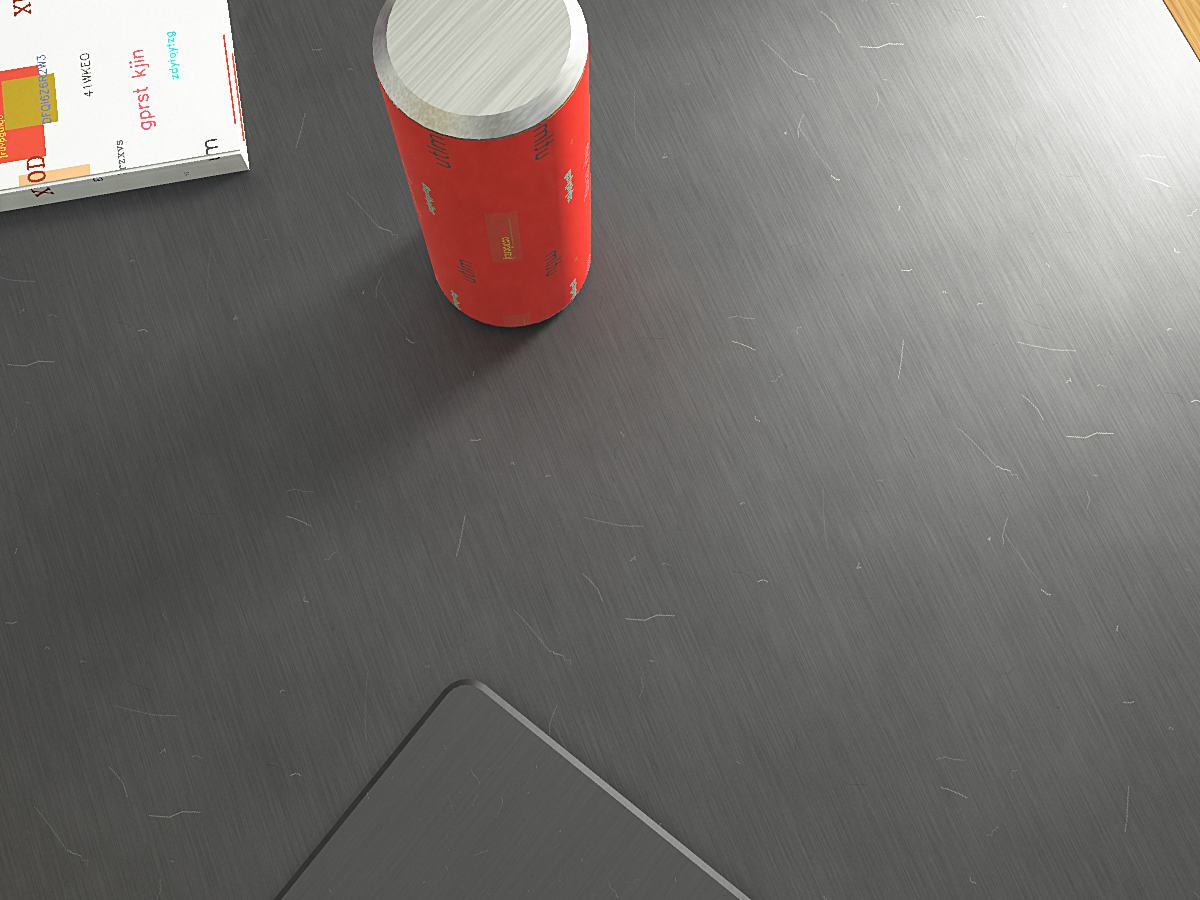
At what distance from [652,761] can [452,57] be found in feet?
0.703

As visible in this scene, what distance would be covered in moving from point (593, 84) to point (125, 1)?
0.164 m

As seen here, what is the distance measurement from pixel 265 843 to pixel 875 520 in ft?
0.697

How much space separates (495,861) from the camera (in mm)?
398

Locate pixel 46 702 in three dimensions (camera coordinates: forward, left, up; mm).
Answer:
(422, 170, -78)

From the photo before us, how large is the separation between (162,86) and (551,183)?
0.177 meters

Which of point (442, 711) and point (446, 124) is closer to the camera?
point (446, 124)

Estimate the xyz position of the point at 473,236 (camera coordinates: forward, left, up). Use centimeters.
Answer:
(38.5, 3.5, 6.0)

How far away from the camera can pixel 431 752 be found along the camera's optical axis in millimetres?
406

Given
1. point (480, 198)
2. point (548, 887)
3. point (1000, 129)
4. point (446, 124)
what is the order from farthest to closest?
1. point (1000, 129)
2. point (548, 887)
3. point (480, 198)
4. point (446, 124)

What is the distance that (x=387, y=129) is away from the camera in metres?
0.476

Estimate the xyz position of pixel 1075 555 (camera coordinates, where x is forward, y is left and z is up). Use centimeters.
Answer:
(43.5, -15.1, -3.3)

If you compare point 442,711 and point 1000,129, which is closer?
point 442,711

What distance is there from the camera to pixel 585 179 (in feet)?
1.280

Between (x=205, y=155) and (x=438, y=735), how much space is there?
0.208 meters

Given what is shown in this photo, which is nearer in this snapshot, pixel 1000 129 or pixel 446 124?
pixel 446 124

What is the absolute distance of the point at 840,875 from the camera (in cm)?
40.8

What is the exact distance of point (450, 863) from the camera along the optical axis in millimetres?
397

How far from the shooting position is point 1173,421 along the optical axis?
447mm

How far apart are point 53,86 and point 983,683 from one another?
0.364 m

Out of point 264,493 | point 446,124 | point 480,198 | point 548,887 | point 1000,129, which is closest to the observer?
point 446,124

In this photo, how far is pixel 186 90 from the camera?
465 millimetres

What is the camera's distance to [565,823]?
400 mm
